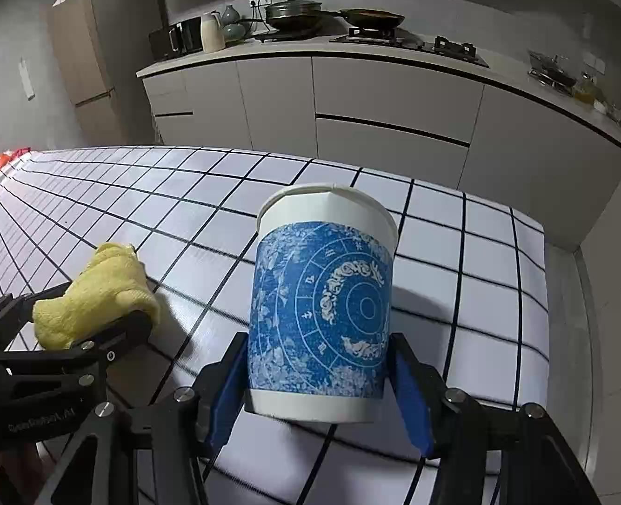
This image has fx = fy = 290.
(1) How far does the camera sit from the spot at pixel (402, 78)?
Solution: Somewhere near 100 centimeters.
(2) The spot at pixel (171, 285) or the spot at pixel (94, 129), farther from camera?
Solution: The spot at pixel (94, 129) lies farther out.
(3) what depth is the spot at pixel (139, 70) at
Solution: The camera is 151 centimeters from the spot at pixel (139, 70).
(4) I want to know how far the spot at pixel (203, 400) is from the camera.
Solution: Its depth is about 7 centimeters.
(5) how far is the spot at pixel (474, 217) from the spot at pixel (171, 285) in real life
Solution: I'd say 22 centimeters.
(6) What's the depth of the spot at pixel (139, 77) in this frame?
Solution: I'd say 148 centimeters.
